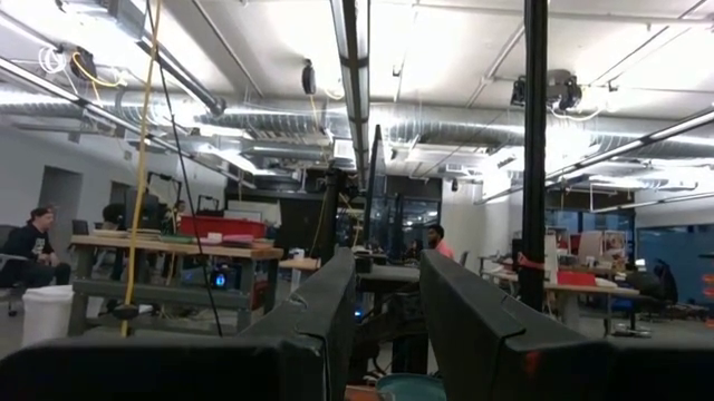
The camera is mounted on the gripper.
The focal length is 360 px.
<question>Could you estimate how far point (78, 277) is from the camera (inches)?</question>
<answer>96.6 in</answer>
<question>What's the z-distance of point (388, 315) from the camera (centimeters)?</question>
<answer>57.5 cm</answer>
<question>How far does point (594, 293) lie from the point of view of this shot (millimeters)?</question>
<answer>2933 mm</answer>
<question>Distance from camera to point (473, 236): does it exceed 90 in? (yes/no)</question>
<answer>yes</answer>
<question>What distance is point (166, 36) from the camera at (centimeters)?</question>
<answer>368.3 cm</answer>
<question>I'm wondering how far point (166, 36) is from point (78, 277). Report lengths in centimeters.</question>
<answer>255.4 cm</answer>
